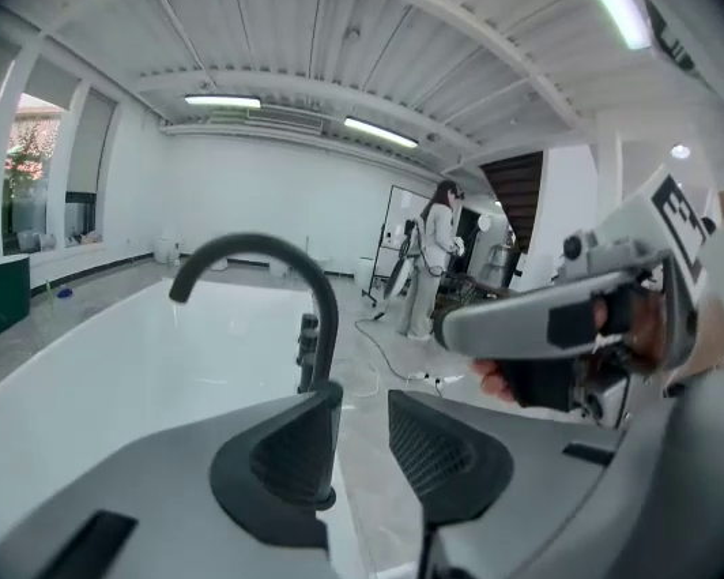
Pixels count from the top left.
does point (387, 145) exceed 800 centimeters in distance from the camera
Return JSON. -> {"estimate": false}
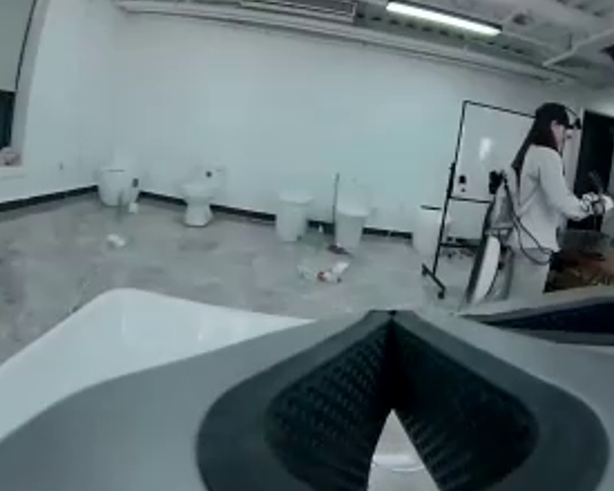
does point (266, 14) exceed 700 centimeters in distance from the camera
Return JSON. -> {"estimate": false}
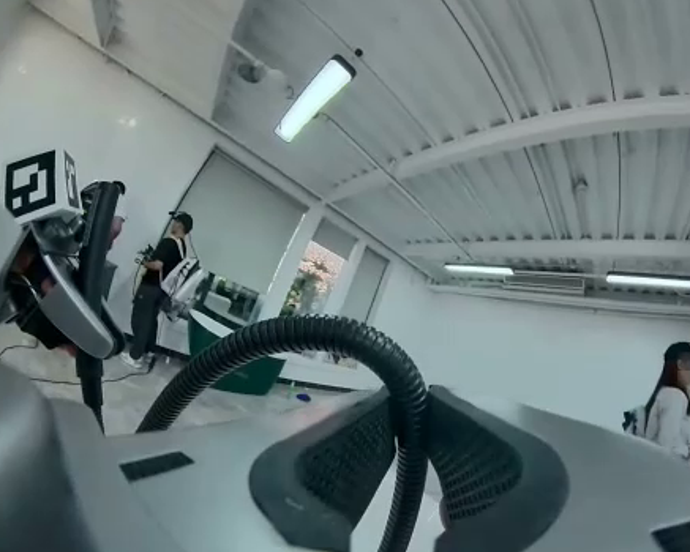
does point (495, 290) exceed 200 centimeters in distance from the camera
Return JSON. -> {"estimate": true}
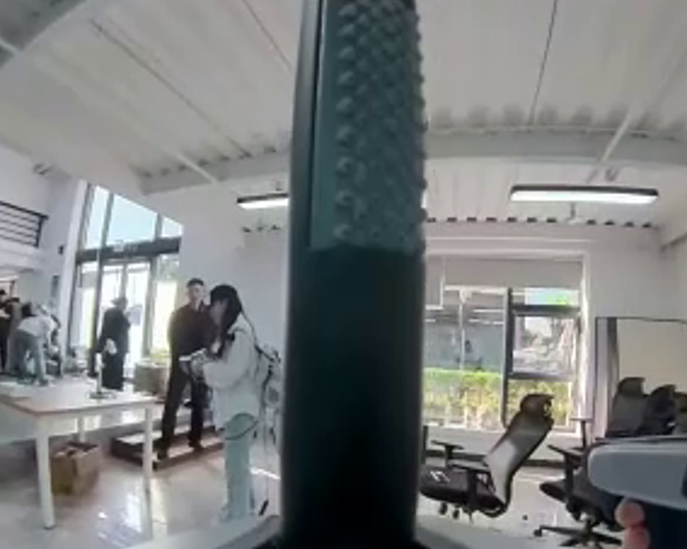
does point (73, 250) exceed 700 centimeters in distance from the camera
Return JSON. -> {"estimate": false}
